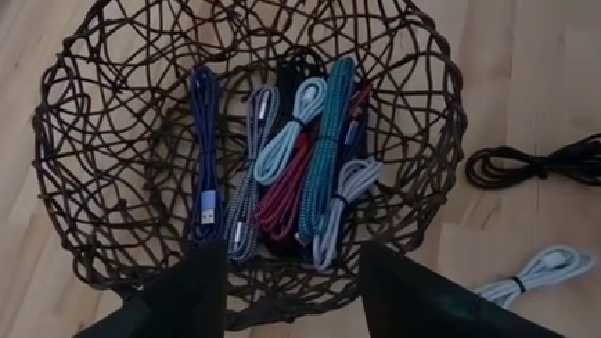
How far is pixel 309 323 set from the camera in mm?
369

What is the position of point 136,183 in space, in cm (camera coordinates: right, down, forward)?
(-15.5, 1.4, 40.9)

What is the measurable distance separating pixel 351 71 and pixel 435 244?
0.17 meters

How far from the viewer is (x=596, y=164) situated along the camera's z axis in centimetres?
41.1

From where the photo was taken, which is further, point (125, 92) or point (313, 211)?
point (125, 92)

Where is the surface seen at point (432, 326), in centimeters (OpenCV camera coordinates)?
(2.1, 2.5, 7.3)

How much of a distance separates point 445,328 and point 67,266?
15.71 inches

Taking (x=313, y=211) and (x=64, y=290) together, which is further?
(x=64, y=290)

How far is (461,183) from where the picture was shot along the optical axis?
41.3 cm

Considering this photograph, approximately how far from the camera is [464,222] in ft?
1.31

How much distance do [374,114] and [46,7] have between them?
393 millimetres

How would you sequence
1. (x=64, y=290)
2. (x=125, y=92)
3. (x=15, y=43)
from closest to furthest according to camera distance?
(x=64, y=290), (x=125, y=92), (x=15, y=43)

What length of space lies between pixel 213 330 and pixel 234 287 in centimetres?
28.0

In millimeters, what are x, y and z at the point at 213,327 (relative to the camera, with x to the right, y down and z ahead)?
(-17, 30, 84)

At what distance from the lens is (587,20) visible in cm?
47.6

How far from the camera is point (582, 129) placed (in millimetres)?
432

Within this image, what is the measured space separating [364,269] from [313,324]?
11.23 inches

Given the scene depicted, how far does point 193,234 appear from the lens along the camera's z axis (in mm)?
375

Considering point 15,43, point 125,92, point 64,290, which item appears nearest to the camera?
point 64,290

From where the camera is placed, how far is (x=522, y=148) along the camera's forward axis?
0.43 meters

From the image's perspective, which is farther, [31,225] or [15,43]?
[15,43]

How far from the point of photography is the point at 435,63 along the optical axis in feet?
1.50

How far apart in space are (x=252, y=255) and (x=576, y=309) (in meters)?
0.27
